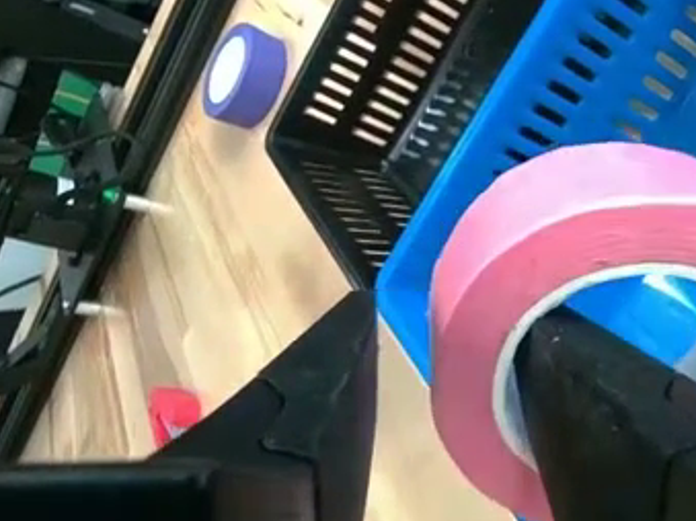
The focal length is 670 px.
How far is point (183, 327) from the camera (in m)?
0.423
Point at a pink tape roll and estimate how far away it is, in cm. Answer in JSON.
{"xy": [612, 210], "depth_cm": 8.4}
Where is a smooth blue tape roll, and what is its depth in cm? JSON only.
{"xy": [247, 66], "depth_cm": 39.6}
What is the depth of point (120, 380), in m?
0.483
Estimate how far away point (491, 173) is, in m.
0.181
